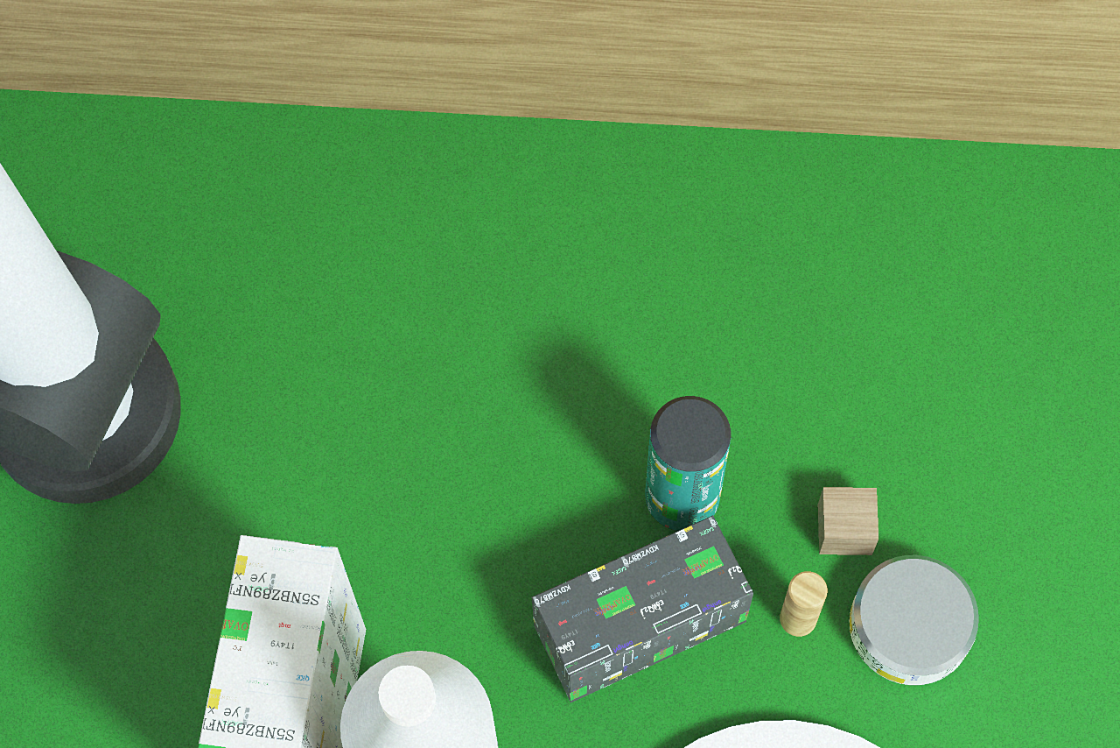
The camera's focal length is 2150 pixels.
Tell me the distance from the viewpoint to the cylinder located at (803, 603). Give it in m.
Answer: Its depth is about 1.42 m.
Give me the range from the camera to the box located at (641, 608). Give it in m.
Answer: 1.42 m.
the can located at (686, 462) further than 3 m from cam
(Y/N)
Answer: N
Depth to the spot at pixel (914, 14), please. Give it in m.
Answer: Somewhere near 1.48 m.
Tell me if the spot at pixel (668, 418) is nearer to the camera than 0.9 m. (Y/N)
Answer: N
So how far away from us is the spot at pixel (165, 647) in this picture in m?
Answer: Looks like 1.49 m.
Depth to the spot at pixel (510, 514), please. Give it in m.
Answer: That's 1.53 m.
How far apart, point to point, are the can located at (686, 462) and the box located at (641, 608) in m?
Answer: approx 0.11 m
